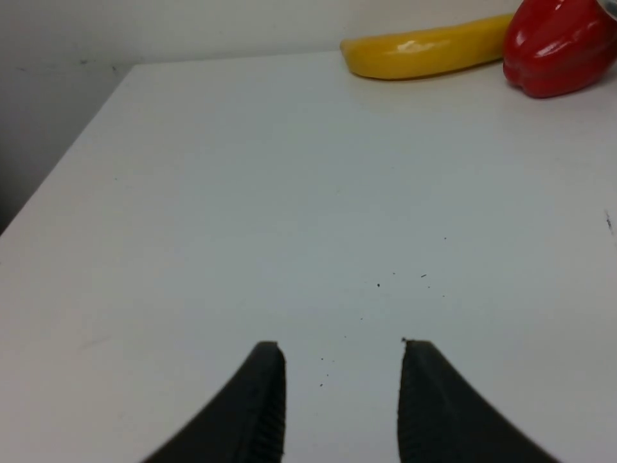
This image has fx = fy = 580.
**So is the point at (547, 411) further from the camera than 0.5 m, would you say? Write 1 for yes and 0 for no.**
0

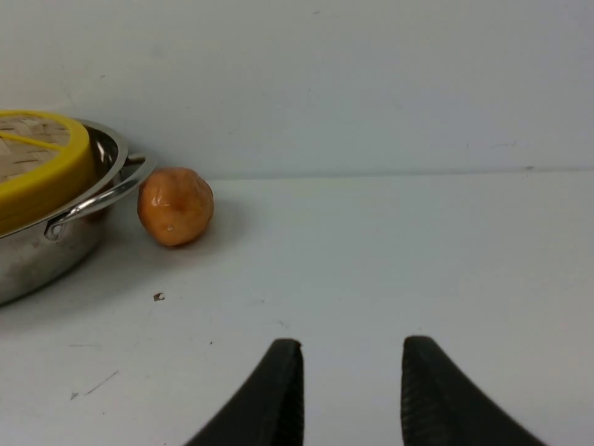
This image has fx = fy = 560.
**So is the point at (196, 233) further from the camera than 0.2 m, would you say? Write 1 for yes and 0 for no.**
1

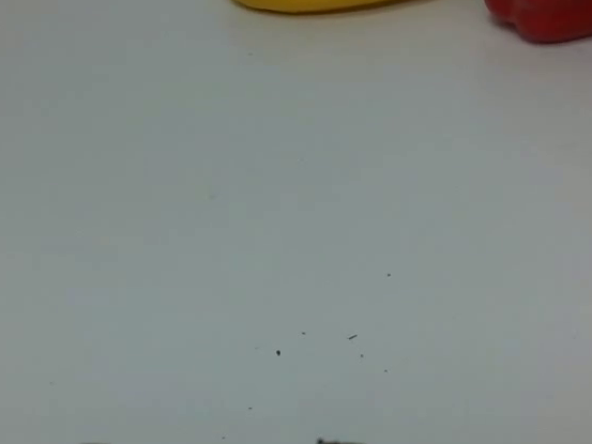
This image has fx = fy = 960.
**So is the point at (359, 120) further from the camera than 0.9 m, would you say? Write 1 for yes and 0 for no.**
0

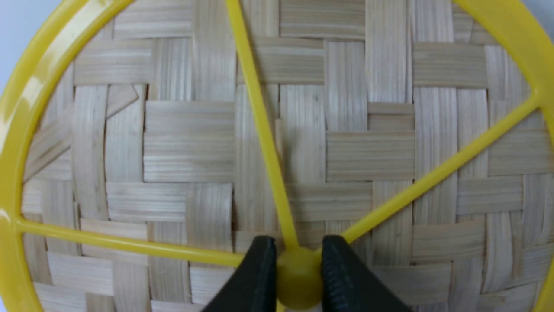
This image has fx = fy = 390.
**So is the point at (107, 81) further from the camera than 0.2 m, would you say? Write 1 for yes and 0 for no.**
0

